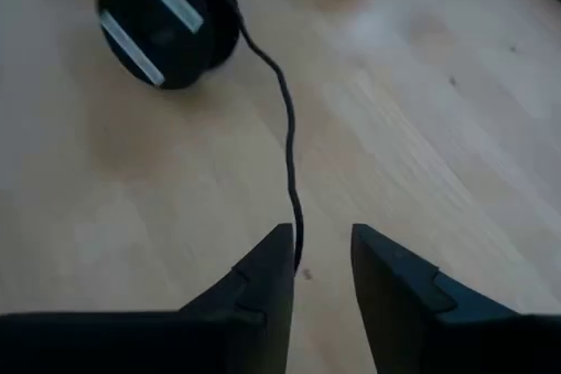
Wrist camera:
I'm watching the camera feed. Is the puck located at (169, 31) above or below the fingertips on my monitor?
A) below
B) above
B

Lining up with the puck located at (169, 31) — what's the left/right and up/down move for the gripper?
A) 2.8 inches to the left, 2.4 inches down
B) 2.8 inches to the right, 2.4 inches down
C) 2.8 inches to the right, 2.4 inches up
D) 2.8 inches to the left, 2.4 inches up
D

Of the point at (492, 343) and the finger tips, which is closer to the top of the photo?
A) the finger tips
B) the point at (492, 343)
A

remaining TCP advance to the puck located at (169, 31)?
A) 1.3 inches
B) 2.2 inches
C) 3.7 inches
C

